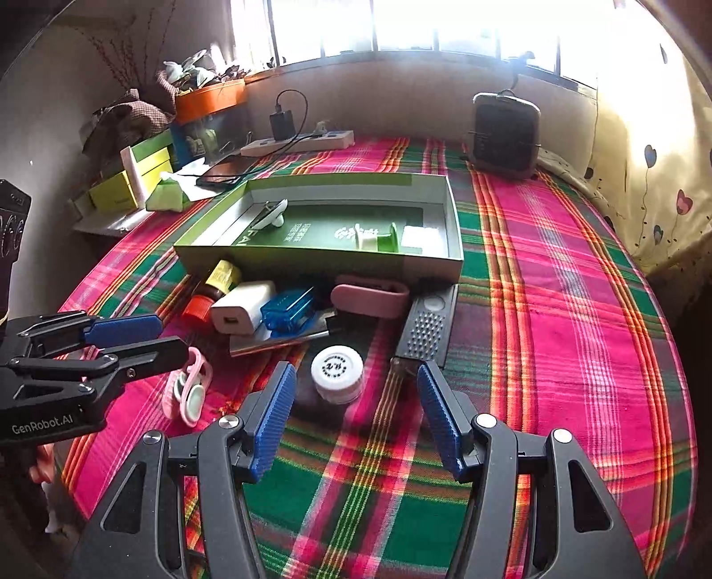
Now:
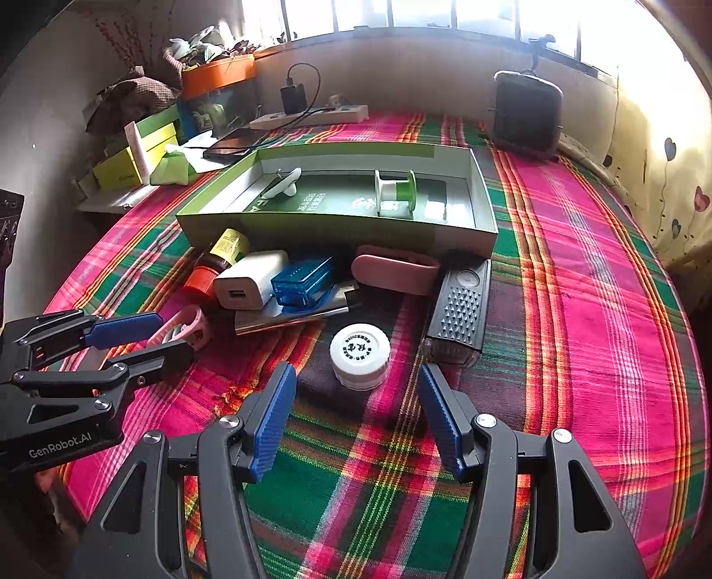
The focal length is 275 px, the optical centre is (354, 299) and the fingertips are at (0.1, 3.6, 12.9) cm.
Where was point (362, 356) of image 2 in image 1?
[338, 374]
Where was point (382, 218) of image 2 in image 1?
[358, 251]
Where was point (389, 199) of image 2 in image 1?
[368, 229]
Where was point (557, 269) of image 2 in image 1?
[527, 287]
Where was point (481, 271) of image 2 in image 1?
[447, 296]
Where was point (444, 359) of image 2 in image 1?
[411, 375]
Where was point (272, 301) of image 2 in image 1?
[262, 327]
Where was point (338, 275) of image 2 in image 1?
[319, 303]
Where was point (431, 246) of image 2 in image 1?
[401, 275]
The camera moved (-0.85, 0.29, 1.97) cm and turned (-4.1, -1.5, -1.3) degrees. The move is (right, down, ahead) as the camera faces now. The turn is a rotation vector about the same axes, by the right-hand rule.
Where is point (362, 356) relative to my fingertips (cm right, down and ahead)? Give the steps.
Same point in image 1: (338, 374)
Lens distortion: small
With the camera's turn undone = (338, 374) rotated by (4.1, 1.5, 1.3) degrees = (344, 353)
Parallax in x = 344 - 362 = -18 px
Pixels from centre = 344 - 354 = -10 px
Depth = (focal length * move right - pixels from centre * move ahead) / parallax = (275 * (-0.85) - (-10) * 1.97) / (-18) = (-233.75 - (-19.7)) / (-18) = -214.05 / (-18) = 11.9 cm
Right of the camera = (x - centre x) * depth / focal length = (362 - 354) * 11.9 / 275 = 0.3 cm
Down from the camera = (y - centre y) * depth / focal length = (356 - 299) * 11.9 / 275 = 2.5 cm
Offset = (right, down, depth) - fingertips = (0.3, 2.5, 11.9) - (0.1, 3.6, 12.9) = (0.2, -1.1, -1.0) cm
Between the fingers? maybe
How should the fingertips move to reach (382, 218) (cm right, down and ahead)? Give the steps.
Same point in image 1: (358, 251)
Lens distortion: too large to triangulate
Estimated depth ~ 14.8 cm
Right of the camera ~ 1.6 cm
Down from the camera ~ -4.5 cm
Offset = (right, down, depth) - fingertips = (1.6, -4.5, 14.8) - (0.1, 3.6, 12.9) = (1.5, -8.1, 1.9) cm
Between the fingers? no
